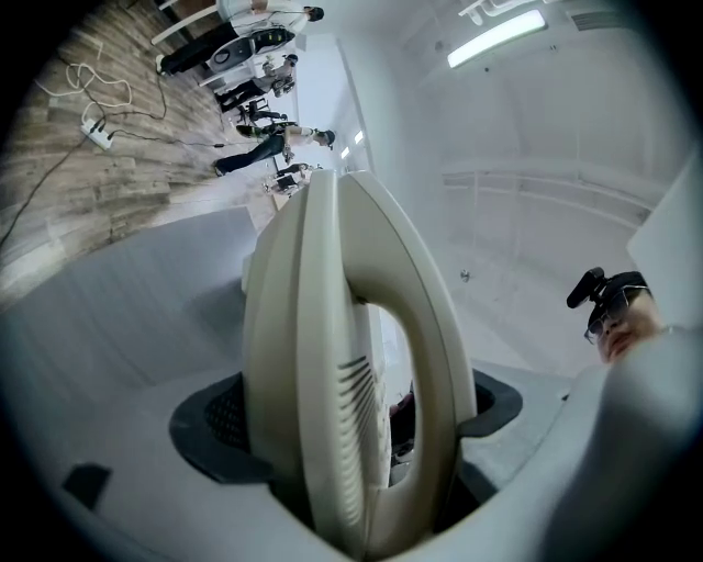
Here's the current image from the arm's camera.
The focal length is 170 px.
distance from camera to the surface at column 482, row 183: 188.2 centimetres
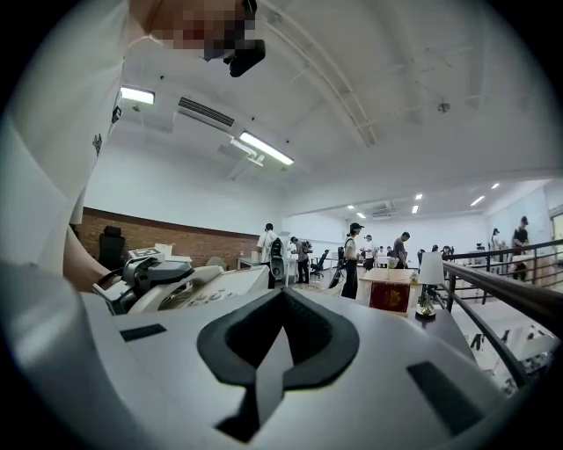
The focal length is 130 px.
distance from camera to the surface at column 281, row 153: 240.6 centimetres
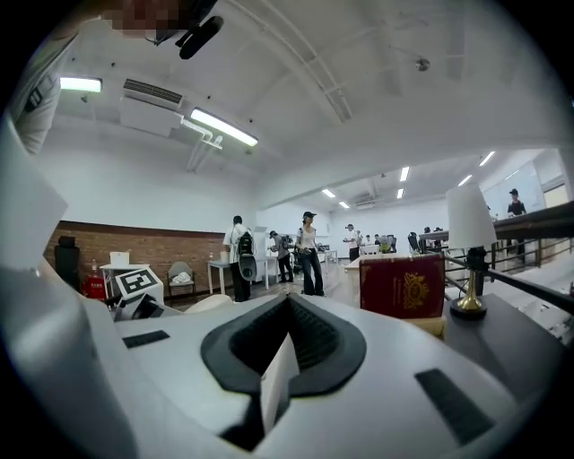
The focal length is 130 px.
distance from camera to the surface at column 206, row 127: 198.9 centimetres
